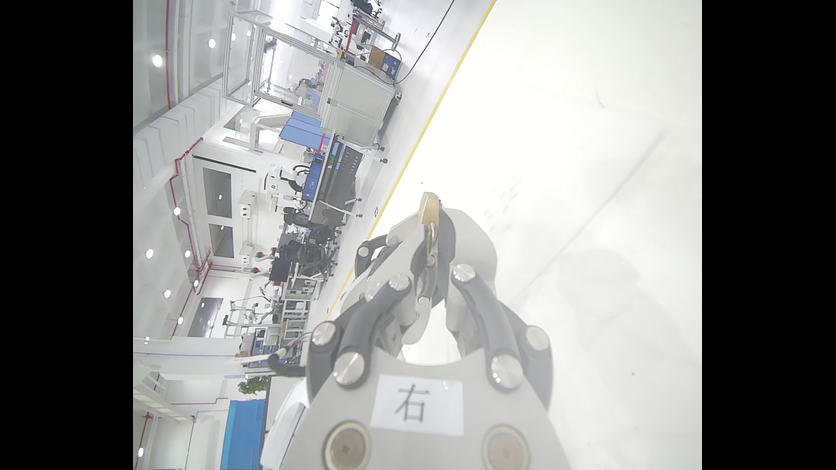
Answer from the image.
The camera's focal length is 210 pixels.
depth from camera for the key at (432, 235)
Seen from the camera, the key at (432, 235) lies at a depth of 5 inches.
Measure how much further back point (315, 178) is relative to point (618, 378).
Point (315, 178) is more remote from the camera than point (618, 378) by 119 inches.
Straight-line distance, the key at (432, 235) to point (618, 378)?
The Euclidean distance from the key at (432, 235) to point (618, 378) measures 7 inches.
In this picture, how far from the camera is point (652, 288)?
The distance from the camera to point (652, 288) is 6 inches.
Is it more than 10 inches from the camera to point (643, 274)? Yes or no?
no
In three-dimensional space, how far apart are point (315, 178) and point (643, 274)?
Between point (315, 178) and point (643, 274), the distance is 141 inches.
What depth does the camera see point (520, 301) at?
Point (520, 301) appears at a camera distance of 9 inches.
